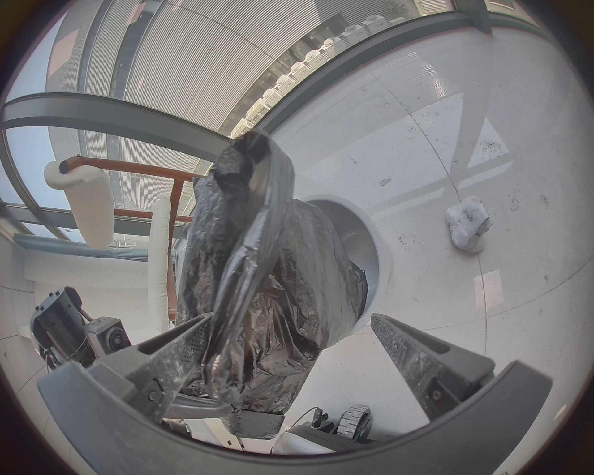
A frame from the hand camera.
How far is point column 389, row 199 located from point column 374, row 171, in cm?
9.2 centimeters
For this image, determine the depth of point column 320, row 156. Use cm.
52.2 centimeters
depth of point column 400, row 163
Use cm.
34.8 centimeters
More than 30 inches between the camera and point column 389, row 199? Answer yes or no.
no
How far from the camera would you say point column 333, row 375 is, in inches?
16.3 inches
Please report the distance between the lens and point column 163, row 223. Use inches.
11.8 inches
